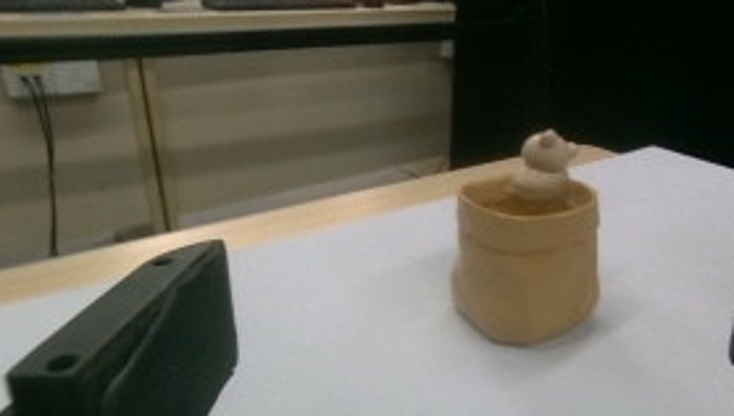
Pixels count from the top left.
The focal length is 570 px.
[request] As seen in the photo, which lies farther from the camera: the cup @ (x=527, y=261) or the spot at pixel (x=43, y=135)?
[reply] The spot at pixel (x=43, y=135).
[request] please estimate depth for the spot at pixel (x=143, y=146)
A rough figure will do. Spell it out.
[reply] One thousand four hundred twenty-two millimetres.
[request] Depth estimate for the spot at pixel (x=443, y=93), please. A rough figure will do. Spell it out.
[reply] One thousand eight hundred forty-eight millimetres.
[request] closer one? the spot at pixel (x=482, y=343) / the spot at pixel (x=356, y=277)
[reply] The spot at pixel (x=482, y=343).
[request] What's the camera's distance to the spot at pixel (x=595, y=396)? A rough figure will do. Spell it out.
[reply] Two hundred sixty-four millimetres.
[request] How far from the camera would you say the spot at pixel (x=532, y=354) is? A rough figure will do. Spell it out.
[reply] Two hundred ninety-six millimetres.
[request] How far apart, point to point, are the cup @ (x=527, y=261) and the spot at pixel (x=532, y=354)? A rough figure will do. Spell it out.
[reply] Fifty-four millimetres.
